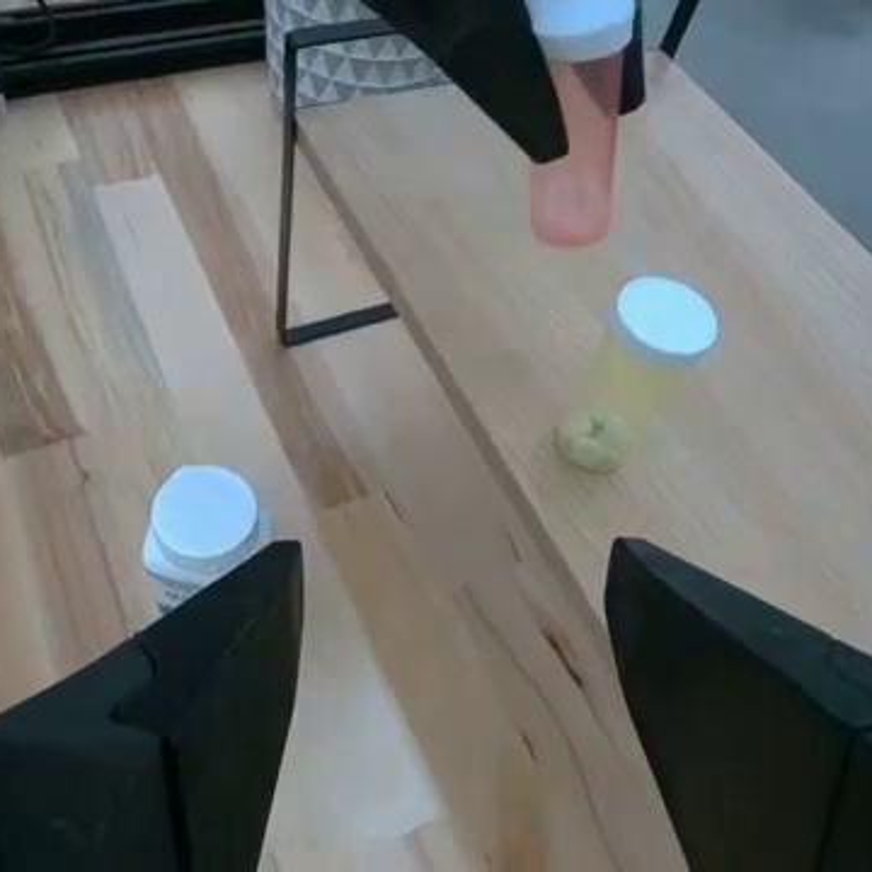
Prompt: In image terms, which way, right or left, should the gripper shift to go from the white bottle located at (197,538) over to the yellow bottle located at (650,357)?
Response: right

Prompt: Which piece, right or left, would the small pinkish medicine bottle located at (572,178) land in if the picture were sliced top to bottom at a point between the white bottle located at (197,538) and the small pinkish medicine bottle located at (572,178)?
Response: right

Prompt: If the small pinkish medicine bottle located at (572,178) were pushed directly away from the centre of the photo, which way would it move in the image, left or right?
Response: right

